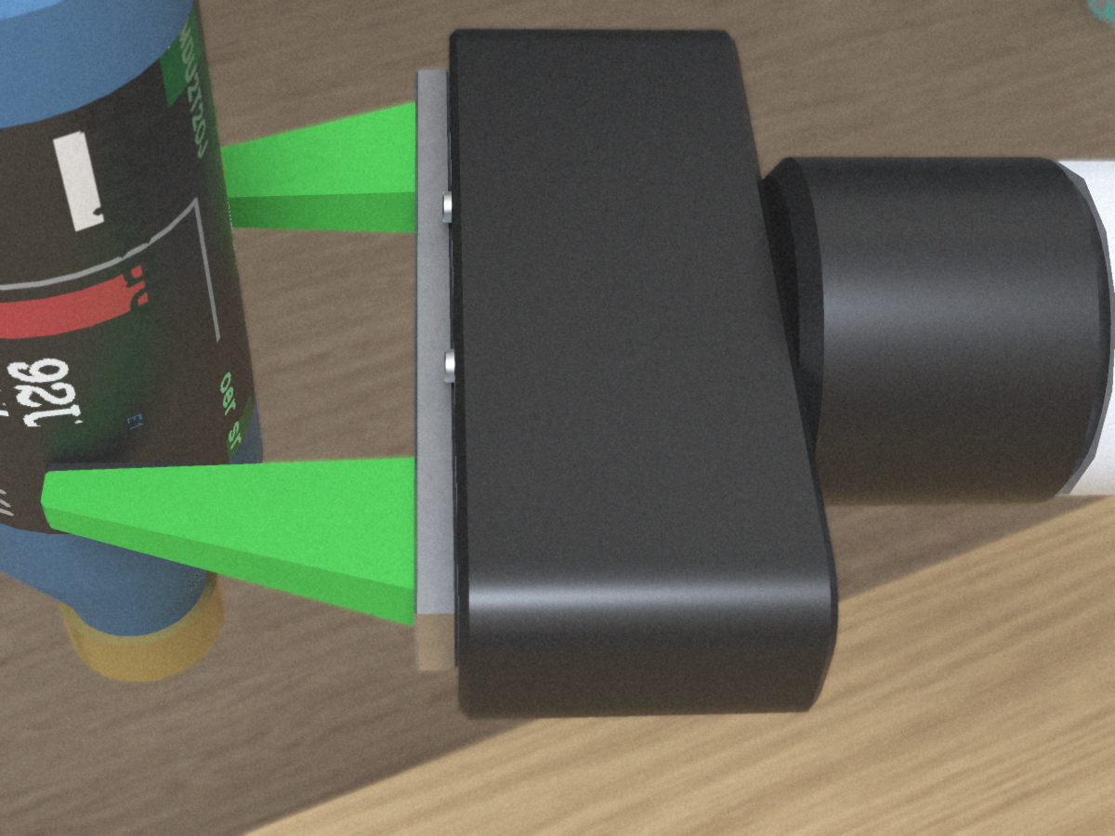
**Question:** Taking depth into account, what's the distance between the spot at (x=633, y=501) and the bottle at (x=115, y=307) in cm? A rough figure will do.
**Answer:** ~8 centimetres.

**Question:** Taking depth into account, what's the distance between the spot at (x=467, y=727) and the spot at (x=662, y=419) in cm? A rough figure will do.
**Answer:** ~124 centimetres.

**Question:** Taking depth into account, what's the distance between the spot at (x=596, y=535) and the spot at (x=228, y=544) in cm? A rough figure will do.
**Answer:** ~5 centimetres.

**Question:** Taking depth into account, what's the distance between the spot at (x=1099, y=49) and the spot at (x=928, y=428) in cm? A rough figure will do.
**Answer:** ~214 centimetres.

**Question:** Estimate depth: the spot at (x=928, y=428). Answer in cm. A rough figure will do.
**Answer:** ~25 centimetres.

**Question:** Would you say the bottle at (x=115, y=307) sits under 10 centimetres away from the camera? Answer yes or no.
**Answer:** No.

